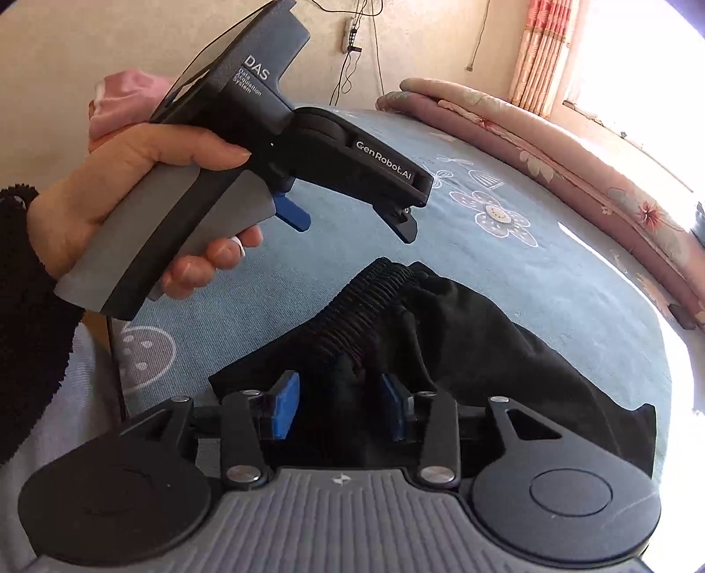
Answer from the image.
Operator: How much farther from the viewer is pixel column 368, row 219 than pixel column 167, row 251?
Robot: 257 mm.
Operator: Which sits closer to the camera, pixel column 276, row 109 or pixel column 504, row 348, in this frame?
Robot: Pixel column 276, row 109.
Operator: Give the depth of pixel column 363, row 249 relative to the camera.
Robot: 348 mm.
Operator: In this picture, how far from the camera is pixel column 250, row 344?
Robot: 238 mm.
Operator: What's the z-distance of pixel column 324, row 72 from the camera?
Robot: 1407 mm.
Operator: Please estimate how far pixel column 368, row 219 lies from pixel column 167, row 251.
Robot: 293 mm.
